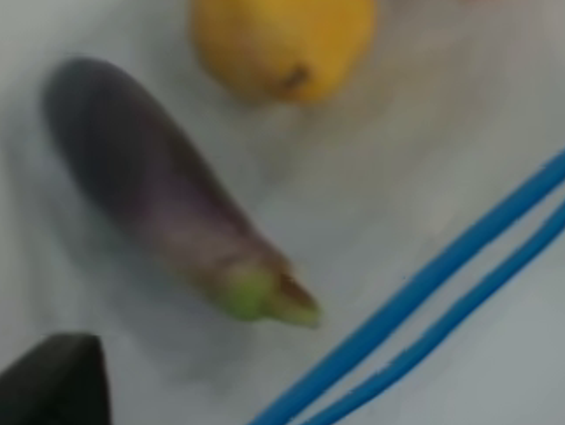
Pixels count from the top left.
- Suppose the pear located at 283,13 leans over sideways onto the eggplant located at 169,183. Which side of the pear located at 283,13 should be propped, left or right, camera's view?
1) left 2) right
- 1) left
- Suppose something hits the pear located at 283,13 on the side next to the eggplant located at 169,183. Does the pear located at 283,13 move right or left in the image?
1) right 2) left
- 1) right
- Suppose you tipped the photo onto its side so its top edge faced right. Which of the eggplant located at 169,183 or the pear located at 283,13 would sit nearer the left edge?
1) the eggplant 2) the pear
- 1) the eggplant
